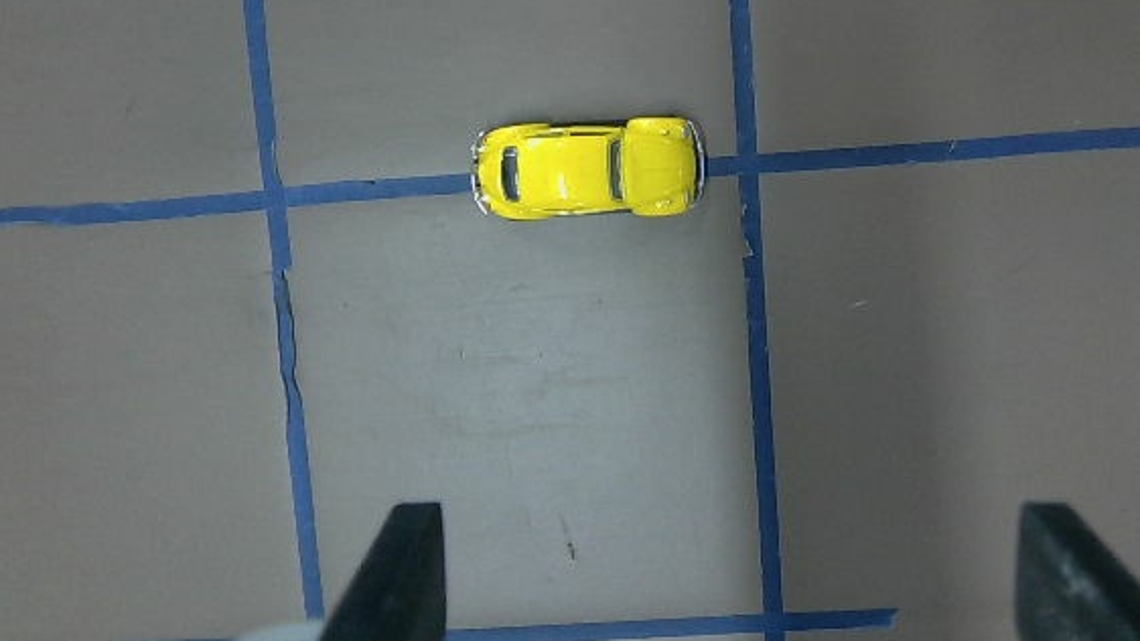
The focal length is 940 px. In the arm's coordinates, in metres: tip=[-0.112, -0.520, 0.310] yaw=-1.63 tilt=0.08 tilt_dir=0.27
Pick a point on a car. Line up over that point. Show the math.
Car: at (637, 165)
Spot straight below the gripper: (697, 280)
Offset right in the image: about -0.028 m
Offset up in the image: about 0.059 m
Image right, in the arm's axes = (cos(yaw), sin(yaw)) = (cos(-1.63), sin(-1.63)) = (-0.059, -0.998)
Image up, in the arm's axes = (-sin(yaw), cos(yaw)) = (0.998, -0.059)
Move = offset right * image right + offset up * image up = -0.028 * (-0.059, -0.998) + 0.059 * (0.998, -0.059) = (0.061, 0.024) m
Goal = tip + move = (-0.112, -0.520) + (0.061, 0.024) = (-0.051, -0.496) m
Length of the move = sqrt(0.061^2 + 0.024^2) = 0.066 m
Already lined up (within 0.02 m)? 0.066 >= 0.02, so no
